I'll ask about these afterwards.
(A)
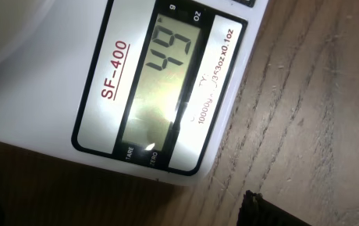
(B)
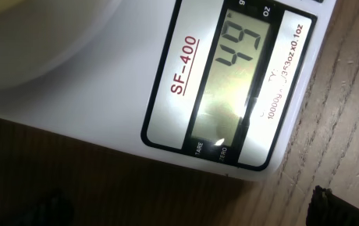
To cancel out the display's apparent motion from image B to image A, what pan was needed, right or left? left
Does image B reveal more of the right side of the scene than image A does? no
